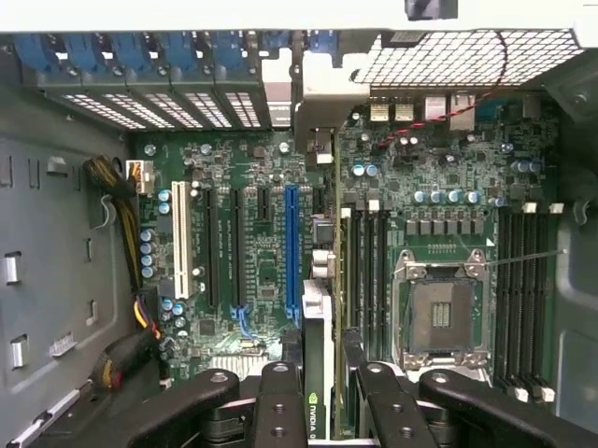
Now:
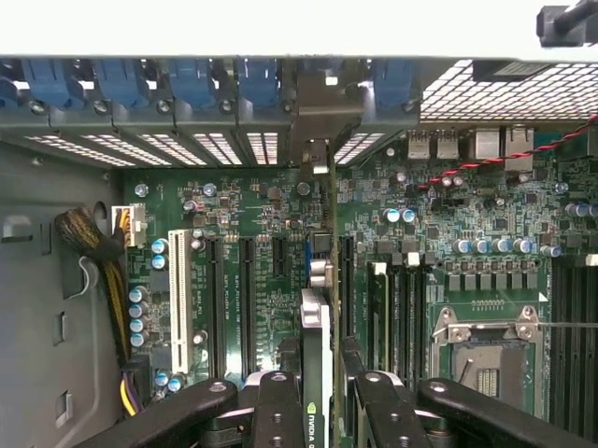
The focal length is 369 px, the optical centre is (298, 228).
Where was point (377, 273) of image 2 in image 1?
[343, 216]
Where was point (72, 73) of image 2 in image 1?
[97, 46]
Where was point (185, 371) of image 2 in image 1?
[186, 296]
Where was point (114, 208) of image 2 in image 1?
[128, 162]
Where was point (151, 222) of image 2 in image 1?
[158, 176]
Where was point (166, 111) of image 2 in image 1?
[164, 74]
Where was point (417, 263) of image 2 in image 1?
[376, 209]
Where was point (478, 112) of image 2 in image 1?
[422, 79]
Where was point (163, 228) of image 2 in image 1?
[167, 181]
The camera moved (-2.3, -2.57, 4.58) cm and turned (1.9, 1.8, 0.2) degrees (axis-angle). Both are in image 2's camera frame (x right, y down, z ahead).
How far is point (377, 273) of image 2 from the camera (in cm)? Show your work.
In image 1: (343, 216)
Lens distortion: small
With the camera's turn undone = (343, 216) rotated by (-1.9, -1.8, -0.2) degrees = (331, 228)
Disparity in x = 331 − 377 = -46 px
Pixels from centre = 331 − 298 = 33 px
Depth = (focal length × move right − pixels from centre × move ahead) / disparity = (369 × (-2.3) − 33 × 4.58) / (-46) = (-848.7 − 151.14) / (-46) = -999.84 / (-46) = 21.7 cm
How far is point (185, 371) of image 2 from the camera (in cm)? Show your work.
In image 1: (186, 296)
Lens distortion: small
With the camera's turn undone = (186, 296) rotated by (-1.9, -1.8, -0.2) degrees = (173, 310)
Disparity in y = 310 − 371 = -61 px
Pixels from centre = 310 − 228 = 82 px
Depth = (focal length × move down − pixels from centre × move ahead) / disparity = (369 × (-2.57) − 82 × 4.58) / (-61) = (-948.33 − 375.56) / (-61) = -1323.89 / (-61) = 21.7 cm
